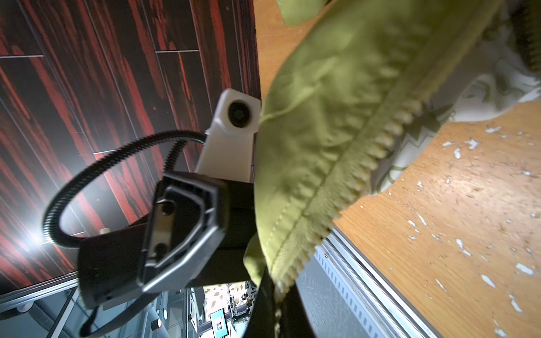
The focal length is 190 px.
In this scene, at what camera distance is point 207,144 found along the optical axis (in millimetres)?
148

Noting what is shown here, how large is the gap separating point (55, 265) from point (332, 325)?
0.855 m

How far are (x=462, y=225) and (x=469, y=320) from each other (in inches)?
3.59

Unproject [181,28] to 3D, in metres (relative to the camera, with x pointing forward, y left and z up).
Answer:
(0.509, 0.257, 0.351)

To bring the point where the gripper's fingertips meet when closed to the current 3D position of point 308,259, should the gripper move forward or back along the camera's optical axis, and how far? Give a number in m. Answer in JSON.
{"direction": "back", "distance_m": 0.021}

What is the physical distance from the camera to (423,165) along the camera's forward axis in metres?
0.188

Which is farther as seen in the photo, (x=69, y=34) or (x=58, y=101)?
(x=58, y=101)

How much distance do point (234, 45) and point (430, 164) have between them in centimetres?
58.9

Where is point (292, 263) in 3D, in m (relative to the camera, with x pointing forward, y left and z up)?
(0.073, -0.006, -0.035)

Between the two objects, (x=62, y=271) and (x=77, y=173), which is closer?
(x=77, y=173)

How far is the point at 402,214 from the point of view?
0.724 ft

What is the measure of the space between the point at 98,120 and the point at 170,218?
1.976 ft

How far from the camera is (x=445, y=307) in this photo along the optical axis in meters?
0.197

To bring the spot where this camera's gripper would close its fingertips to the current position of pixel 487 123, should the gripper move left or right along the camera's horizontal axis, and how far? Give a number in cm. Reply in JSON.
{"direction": "right", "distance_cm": 15.7}

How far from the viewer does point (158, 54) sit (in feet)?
1.675

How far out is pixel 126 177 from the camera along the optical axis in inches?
23.11

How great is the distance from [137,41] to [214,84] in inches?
7.97

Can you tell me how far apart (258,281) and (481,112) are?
0.570 ft

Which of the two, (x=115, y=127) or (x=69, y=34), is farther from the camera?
(x=115, y=127)

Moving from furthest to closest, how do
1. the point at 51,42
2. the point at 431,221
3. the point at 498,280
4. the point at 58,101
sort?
the point at 58,101
the point at 51,42
the point at 431,221
the point at 498,280

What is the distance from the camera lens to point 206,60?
0.560 meters

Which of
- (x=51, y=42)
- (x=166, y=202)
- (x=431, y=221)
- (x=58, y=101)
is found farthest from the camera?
(x=58, y=101)

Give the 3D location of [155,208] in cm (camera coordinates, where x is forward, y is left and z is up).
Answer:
(11.0, 7.0, -2.3)

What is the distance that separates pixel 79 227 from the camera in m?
0.590

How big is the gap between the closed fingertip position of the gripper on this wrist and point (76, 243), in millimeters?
174

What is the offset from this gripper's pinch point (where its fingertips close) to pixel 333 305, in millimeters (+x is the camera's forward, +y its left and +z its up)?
(319, -127, -234)

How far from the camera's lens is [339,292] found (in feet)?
1.237
